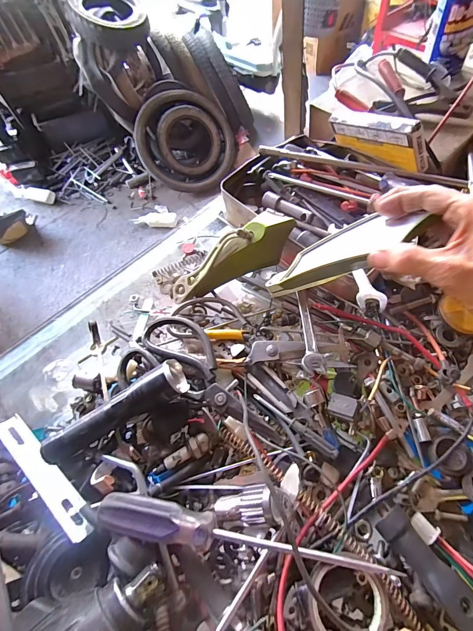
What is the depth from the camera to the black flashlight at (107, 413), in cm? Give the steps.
Edges: (42, 456), (183, 372)
Physical size across the line of sight ≈ 15.5 cm
Size in the image = sqrt((183 - 42)^2 + (456 - 372)^2) = 164 px
Focal length ≈ 320 px
Distance from the camera = focal length * physical size / size in the image = 320 * 15.5 / 164 = 30.2 cm
